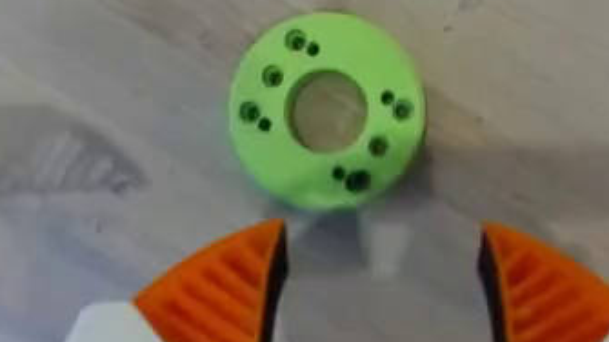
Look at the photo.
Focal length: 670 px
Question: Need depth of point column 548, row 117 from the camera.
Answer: 12.2 inches or so.

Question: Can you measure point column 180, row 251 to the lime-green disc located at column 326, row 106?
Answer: Straight line: 3.9 inches.

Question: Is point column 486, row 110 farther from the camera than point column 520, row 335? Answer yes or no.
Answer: Yes.

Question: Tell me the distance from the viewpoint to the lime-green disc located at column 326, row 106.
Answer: Estimated at 12.5 inches.

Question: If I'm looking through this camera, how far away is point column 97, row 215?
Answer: 13.2 inches or so.

